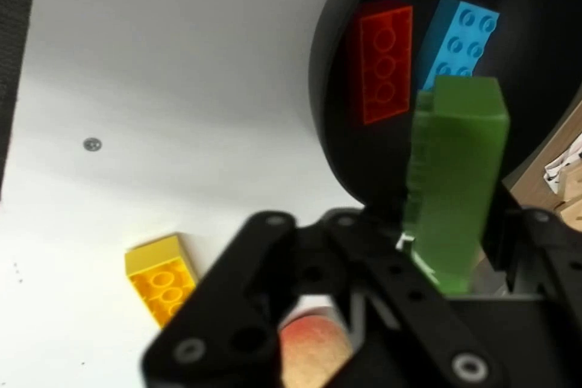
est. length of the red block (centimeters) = 6.4
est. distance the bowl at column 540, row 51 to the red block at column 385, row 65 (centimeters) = 9.5
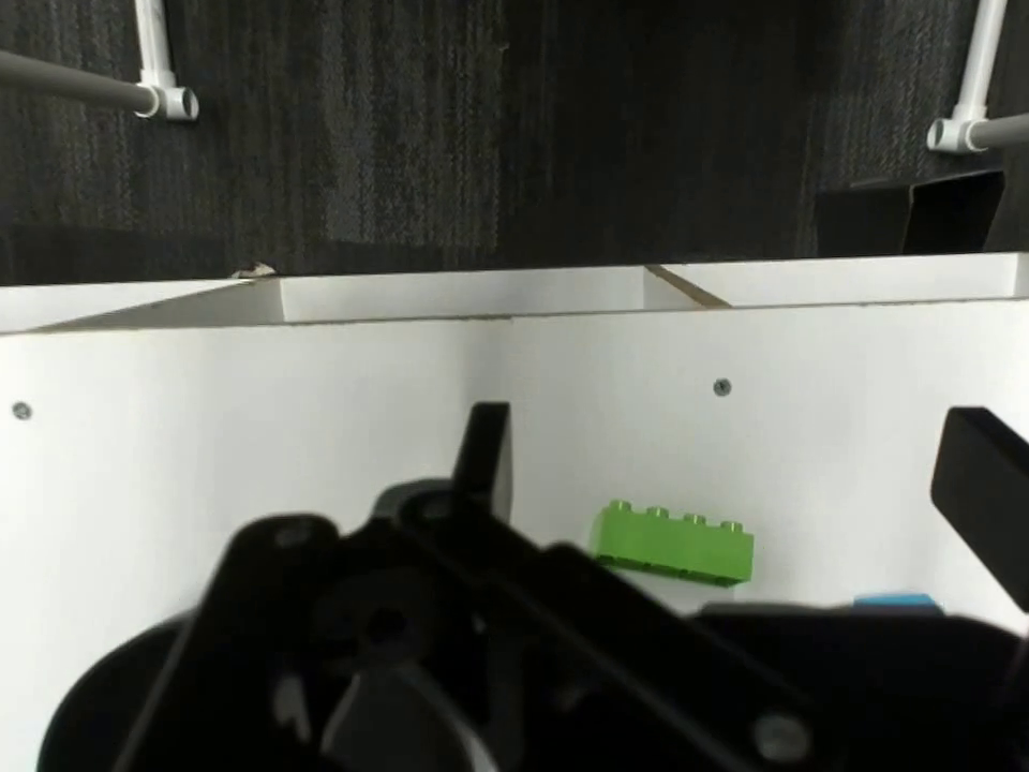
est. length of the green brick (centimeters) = 6.6
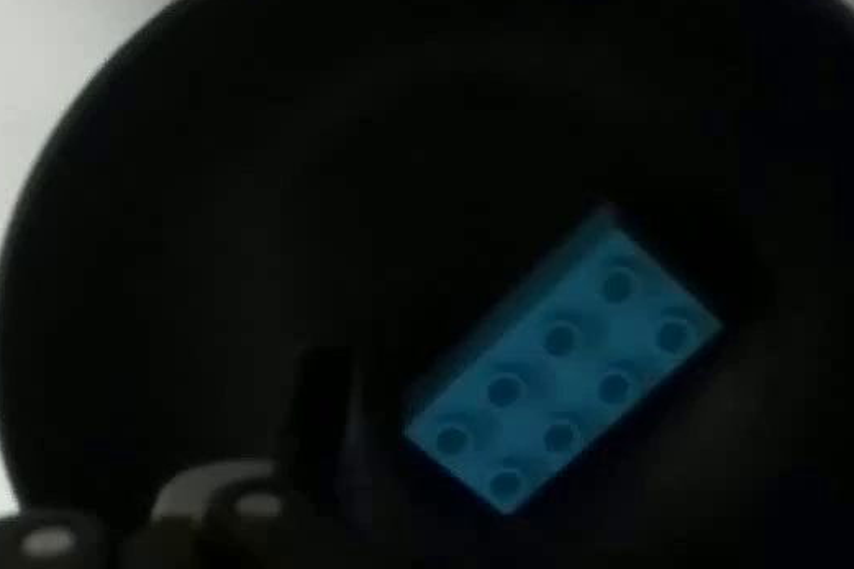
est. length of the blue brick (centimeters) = 6.0
